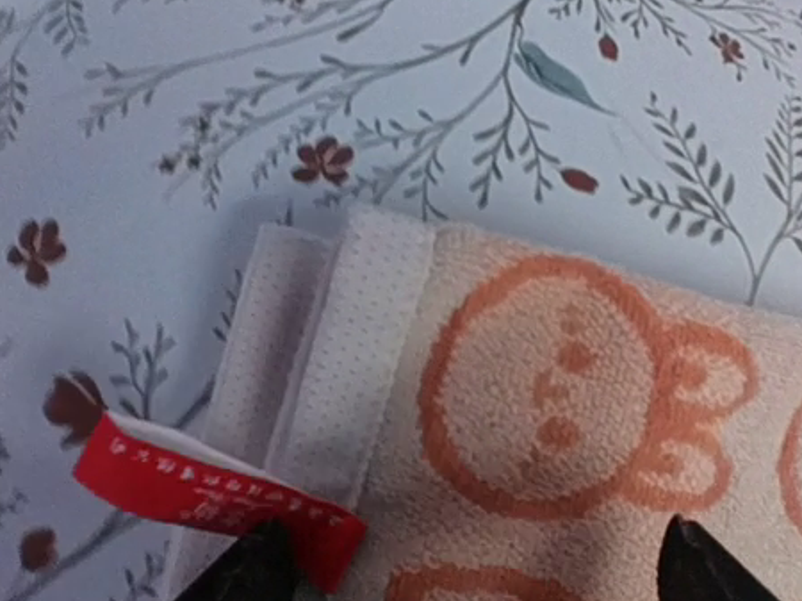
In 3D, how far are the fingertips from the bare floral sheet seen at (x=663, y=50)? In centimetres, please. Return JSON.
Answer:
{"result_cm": 15.4}
